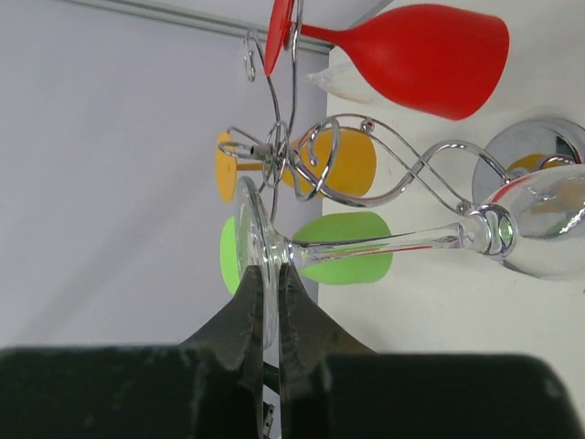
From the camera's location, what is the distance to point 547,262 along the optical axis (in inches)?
8.20

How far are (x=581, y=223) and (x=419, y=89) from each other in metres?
0.152

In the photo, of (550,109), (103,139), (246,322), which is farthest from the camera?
(103,139)

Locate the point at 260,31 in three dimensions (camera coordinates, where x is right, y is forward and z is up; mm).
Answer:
(-76, 908, 433)

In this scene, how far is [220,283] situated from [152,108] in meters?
0.418

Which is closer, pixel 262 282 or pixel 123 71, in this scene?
pixel 262 282

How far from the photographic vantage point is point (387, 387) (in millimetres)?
31

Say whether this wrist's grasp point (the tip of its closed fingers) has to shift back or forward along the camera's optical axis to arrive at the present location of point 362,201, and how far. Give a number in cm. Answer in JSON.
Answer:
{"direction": "forward", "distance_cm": 21.2}

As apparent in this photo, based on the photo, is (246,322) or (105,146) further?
(105,146)

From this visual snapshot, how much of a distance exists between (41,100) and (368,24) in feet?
2.379

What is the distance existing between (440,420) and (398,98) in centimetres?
31.6

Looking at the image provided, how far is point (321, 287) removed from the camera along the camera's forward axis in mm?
939

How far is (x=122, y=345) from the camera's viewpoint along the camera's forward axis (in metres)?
0.836

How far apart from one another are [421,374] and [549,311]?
1.646 feet

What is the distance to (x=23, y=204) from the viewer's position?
75.5cm

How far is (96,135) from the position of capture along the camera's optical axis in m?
0.800

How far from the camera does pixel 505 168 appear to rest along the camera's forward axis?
47.5 centimetres

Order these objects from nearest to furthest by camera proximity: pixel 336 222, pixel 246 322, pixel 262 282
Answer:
pixel 246 322
pixel 262 282
pixel 336 222

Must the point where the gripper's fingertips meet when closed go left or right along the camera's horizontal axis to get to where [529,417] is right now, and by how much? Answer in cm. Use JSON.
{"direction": "right", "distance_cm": 2.5}

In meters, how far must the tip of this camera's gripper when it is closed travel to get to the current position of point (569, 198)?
0.160

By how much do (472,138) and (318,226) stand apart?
0.957 ft

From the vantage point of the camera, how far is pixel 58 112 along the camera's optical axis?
77.1 centimetres

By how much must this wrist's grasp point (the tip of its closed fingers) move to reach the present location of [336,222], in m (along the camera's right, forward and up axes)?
(0.052, 0.262, 0.016)

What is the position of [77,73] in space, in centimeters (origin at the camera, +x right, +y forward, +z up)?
(-43.8, 78.2, 29.6)

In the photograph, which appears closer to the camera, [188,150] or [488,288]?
[488,288]

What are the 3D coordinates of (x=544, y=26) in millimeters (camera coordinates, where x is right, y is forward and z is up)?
(291, 466, 224)

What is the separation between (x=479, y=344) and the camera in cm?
52.4
